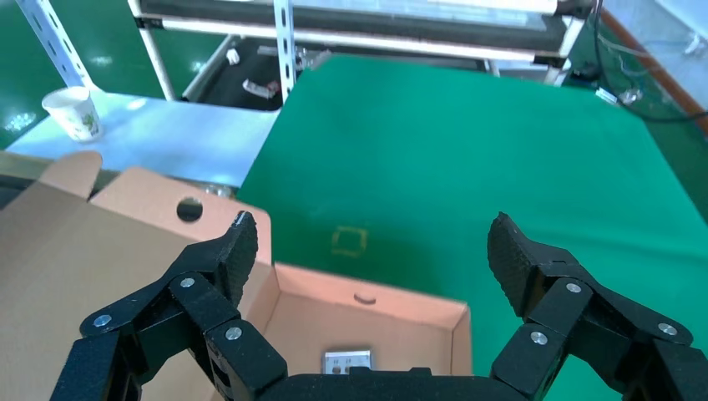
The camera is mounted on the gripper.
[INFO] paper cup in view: Yes
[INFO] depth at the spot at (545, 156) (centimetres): 56
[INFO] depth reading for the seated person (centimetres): No seated person visible
